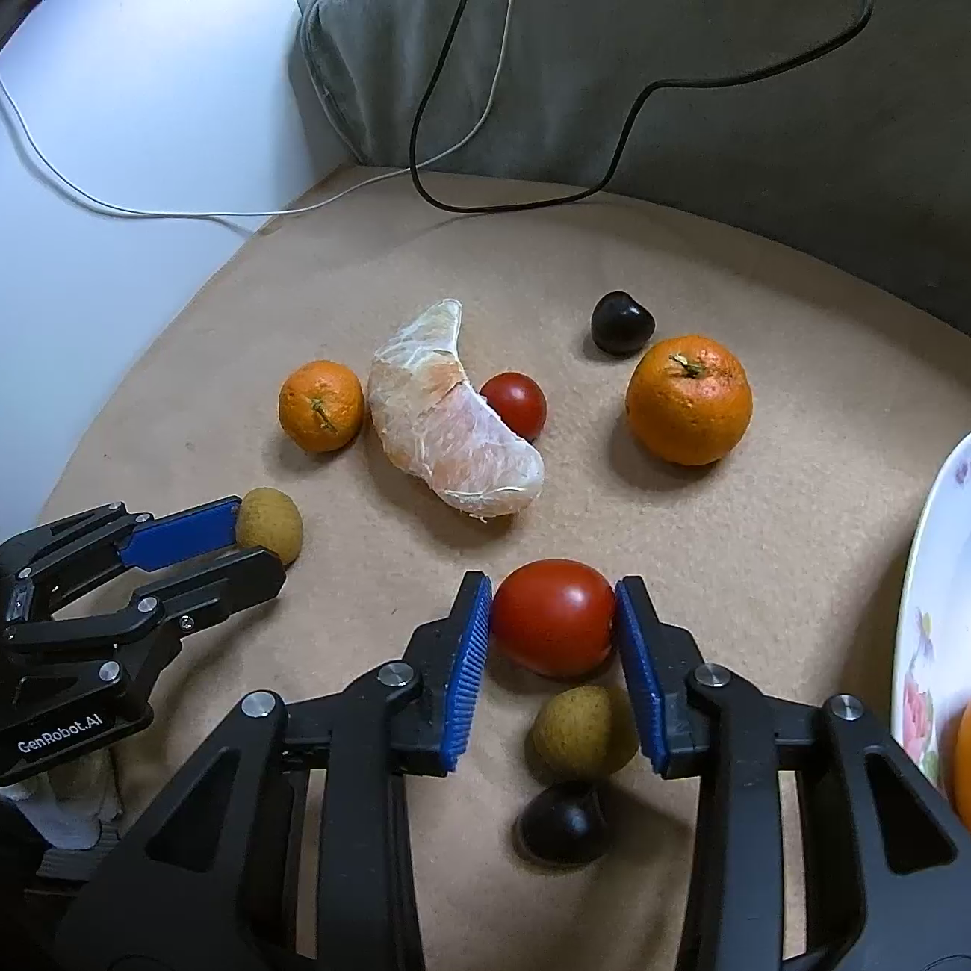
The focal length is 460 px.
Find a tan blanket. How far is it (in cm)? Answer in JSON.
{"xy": [806, 523], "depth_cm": 13.1}
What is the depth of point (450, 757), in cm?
6.6
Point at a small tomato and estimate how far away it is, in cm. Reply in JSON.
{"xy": [516, 404], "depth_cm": 14.9}
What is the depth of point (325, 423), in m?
0.159
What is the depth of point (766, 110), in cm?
14.5
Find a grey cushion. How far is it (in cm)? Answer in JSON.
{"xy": [806, 150], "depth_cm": 15.0}
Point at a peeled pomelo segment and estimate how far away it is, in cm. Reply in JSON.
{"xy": [447, 426], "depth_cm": 14.2}
